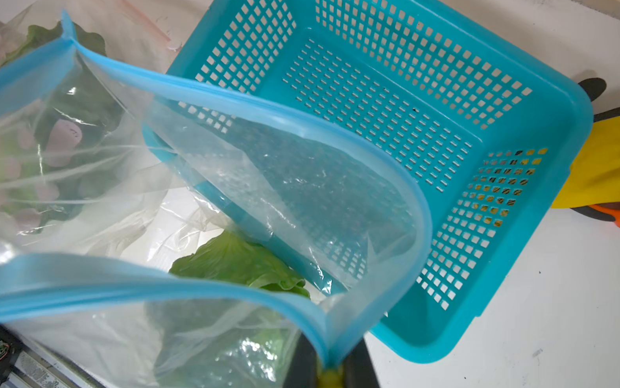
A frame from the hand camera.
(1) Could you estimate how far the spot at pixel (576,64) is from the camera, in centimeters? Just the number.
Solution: 30.6
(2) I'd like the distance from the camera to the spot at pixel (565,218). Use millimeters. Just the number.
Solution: 301
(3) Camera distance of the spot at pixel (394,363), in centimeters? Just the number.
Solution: 32.5
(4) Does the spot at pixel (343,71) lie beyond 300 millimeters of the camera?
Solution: Yes
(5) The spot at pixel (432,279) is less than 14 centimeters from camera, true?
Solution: No
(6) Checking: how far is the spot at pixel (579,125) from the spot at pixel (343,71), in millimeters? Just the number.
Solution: 255
